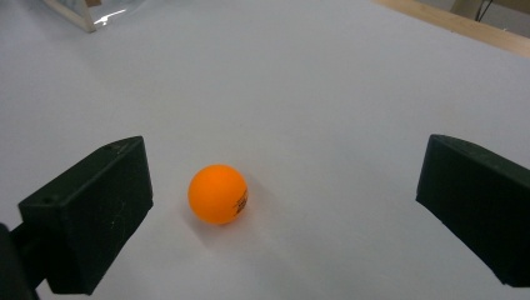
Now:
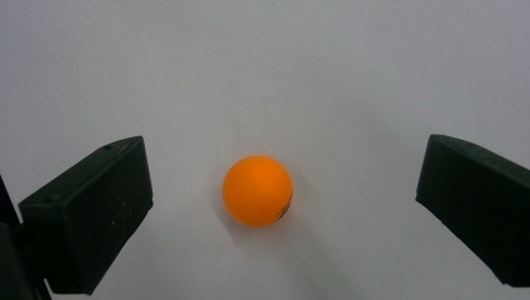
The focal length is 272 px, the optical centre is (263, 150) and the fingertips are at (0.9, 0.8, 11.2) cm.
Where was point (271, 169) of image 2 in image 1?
[227, 173]
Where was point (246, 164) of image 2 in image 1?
[206, 170]
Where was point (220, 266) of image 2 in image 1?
[192, 267]
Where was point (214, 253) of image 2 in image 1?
[186, 256]
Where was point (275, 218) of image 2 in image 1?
[233, 210]
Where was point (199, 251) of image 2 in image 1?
[172, 257]
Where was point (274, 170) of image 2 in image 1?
[229, 174]
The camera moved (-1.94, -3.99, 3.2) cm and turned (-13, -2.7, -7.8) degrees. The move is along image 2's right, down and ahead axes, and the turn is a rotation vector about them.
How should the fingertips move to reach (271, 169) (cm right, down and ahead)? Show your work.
Same point in image 1: (227, 173)
Lens distortion: small
With the camera's turn undone = (227, 173) rotated by (13, 2.7, 7.8) degrees = (241, 107)
Shift in y = 107 − 169 = -62 px
Pixels from centre = 107 − 150 = -43 px
Depth = (focal length × move down − pixels from centre × move ahead) ÷ shift = (272 × (-3.99) − (-43) × 3.2) ÷ (-62) = (-1085.28 − (-137.6)) ÷ (-62) = -947.68 ÷ (-62) = 15.3 cm
Right of the camera = (x − centre x) × depth ÷ focal length = (271 − 263) × 15.3 ÷ 272 = 0.5 cm
Down from the camera = (y − centre y) × depth ÷ focal length = (169 − 150) × 15.3 ÷ 272 = 1.1 cm
From the fingertips = (right, down, depth) − fingertips = (0.5, 1.1, 15.3) − (0.9, 0.8, 11.2) = (-0.4, 0.3, 4.1) cm
Is that point where the fingertips would close? no
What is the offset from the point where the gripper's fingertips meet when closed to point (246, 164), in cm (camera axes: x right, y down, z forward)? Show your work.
Same point in image 1: (206, 170)
Lens distortion: small
With the camera's turn undone = (206, 170) rotated by (13, 2.7, 7.8) degrees = (221, 101)
Shift in y = 101 − 164 = -63 px
Pixels from centre = 101 − 150 = -49 px
Depth = (focal length × move down − pixels from centre × move ahead) ÷ shift = (272 × (-3.99) − (-49) × 3.2) ÷ (-63) = (-1085.28 − (-156.8)) ÷ (-63) = -928.48 ÷ (-63) = 14.7 cm
Right of the camera = (x − centre x) × depth ÷ focal length = (246 − 263) × 14.7 ÷ 272 = -0.9 cm
Down from the camera = (y − centre y) × depth ÷ focal length = (164 − 150) × 14.7 ÷ 272 = 0.8 cm
From the fingertips = (right, down, depth) − fingertips = (-0.9, 0.8, 14.7) − (0.9, 0.8, 11.2) = (-1.8, 0.0, 3.5) cm
Is that point where the fingertips would close? no
